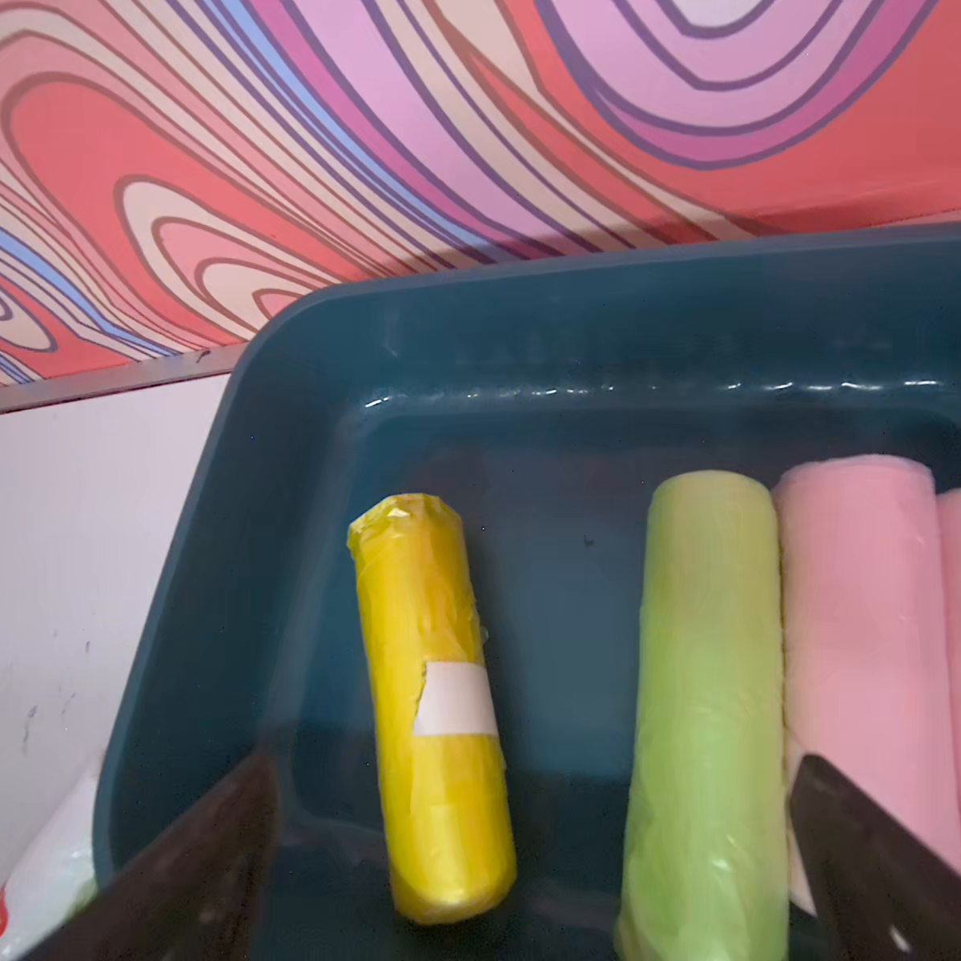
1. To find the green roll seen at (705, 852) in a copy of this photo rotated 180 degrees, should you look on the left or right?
left
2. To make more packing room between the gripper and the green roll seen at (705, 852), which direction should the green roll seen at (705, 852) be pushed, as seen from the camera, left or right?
right
